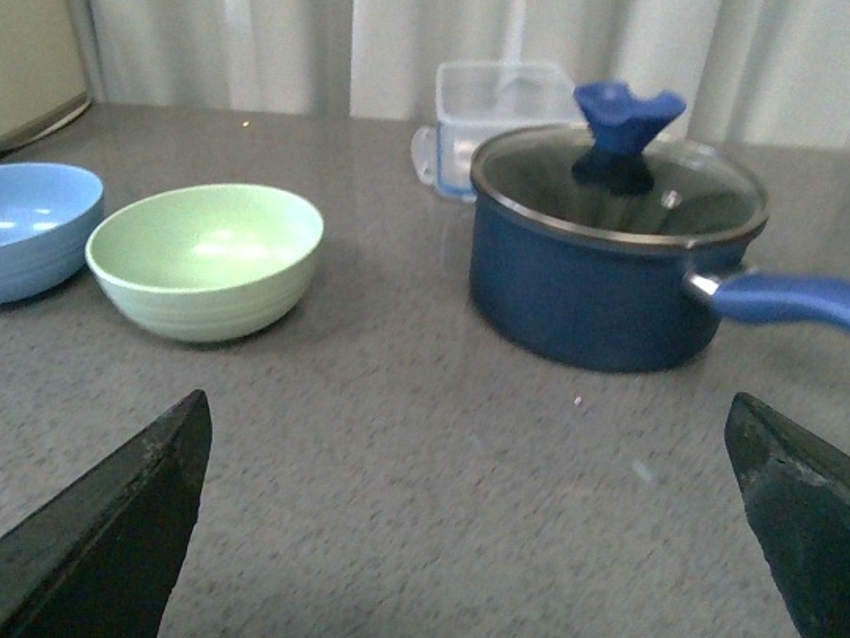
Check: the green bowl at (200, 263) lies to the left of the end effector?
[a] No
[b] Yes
[b]

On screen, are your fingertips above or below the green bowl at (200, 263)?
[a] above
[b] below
[b]

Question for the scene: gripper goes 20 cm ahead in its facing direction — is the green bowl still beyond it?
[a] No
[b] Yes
[b]

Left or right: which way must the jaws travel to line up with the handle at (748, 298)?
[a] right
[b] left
[a]

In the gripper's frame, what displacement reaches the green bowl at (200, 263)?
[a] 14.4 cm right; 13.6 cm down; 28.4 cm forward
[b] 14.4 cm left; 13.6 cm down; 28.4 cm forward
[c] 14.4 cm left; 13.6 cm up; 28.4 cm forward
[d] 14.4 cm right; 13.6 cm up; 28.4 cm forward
[b]

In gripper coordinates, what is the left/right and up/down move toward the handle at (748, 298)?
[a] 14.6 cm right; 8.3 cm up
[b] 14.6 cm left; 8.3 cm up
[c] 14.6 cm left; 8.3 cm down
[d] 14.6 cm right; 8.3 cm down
[d]

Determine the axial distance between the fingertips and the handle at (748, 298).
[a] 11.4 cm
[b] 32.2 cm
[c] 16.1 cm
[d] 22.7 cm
[c]

